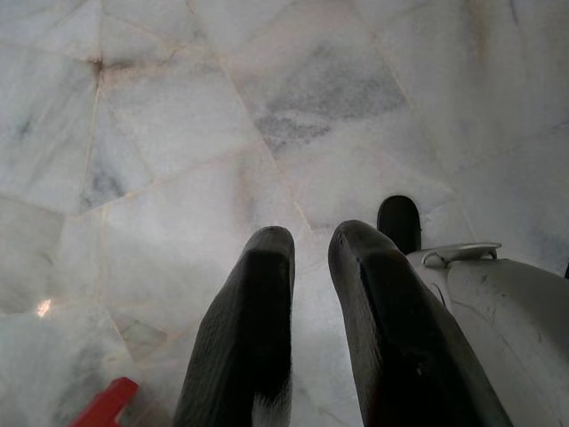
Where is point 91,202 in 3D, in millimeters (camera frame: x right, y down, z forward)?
(-416, -20, 767)

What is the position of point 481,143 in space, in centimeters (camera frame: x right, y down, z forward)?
(33.9, -11.8, 62.2)

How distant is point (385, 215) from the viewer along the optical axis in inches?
25.08

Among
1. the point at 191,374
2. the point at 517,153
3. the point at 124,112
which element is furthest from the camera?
the point at 124,112

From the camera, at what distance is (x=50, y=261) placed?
0.796m

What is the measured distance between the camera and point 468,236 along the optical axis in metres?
0.634

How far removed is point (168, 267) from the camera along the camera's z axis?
73.8cm

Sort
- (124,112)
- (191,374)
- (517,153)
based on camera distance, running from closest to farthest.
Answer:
(191,374) < (517,153) < (124,112)

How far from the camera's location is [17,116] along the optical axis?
0.796 meters

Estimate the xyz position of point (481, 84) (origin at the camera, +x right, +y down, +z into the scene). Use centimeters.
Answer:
(33.8, -21.9, 61.8)

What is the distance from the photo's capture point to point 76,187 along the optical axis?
30.42 inches

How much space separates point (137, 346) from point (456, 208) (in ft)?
2.278

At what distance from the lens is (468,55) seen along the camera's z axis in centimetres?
62.0

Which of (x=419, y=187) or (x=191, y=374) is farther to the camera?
(x=419, y=187)

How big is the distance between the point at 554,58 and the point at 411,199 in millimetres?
328

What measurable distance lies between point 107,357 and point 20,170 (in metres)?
0.456

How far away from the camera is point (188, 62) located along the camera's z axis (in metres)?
0.708

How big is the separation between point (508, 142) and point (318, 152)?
327mm

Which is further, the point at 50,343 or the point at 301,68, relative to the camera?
the point at 50,343

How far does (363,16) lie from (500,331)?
622 mm

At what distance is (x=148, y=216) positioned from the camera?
741 mm

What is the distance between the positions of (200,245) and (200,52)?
37.8cm

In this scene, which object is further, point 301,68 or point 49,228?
point 49,228
